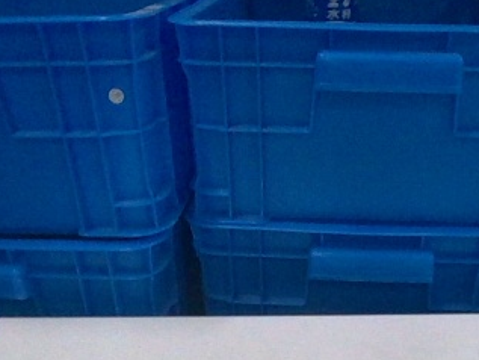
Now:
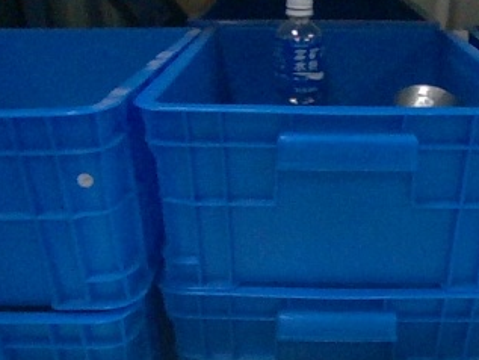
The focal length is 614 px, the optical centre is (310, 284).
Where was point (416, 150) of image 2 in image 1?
[461, 71]
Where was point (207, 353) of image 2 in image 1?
[236, 293]
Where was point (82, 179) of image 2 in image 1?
[113, 94]
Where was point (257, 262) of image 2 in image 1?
[290, 195]
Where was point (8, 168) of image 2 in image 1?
[37, 80]
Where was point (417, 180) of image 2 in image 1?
[461, 106]
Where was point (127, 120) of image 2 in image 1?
[160, 41]
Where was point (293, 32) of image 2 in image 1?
out of view
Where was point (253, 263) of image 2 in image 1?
[285, 196]
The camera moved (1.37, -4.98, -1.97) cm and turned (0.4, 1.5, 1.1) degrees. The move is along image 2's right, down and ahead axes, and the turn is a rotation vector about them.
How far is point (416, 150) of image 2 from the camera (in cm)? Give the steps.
Same point in image 1: (461, 71)
Lens distortion: small
With the camera's turn undone = (461, 71) rotated by (-0.4, -1.5, -1.1) degrees = (440, 74)
Disparity in y = 74 - 150 = -76 px
Pixels from centre = 74 - 284 = -210 px
Depth = (focal length * move down - pixels from centre * move ahead) / disparity = (614 * (-4.98) - (-210) * (-1.97)) / (-76) = (-3057.72 - 413.7) / (-76) = -3471.42 / (-76) = 45.7 cm
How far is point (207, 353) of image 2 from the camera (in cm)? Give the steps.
Same point in image 1: (236, 293)
Lens distortion: small
With the camera's turn undone = (236, 293) rotated by (-0.4, -1.5, -1.1) degrees = (220, 299)
Disparity in y = 299 - 353 = -54 px
Pixels from centre = 299 - 284 = 15 px
Depth = (focal length * move down - pixels from centre * move ahead) / disparity = (614 * (-4.98) - 15 * (-1.97)) / (-54) = (-3057.72 - (-29.55)) / (-54) = -3028.17 / (-54) = 56.1 cm
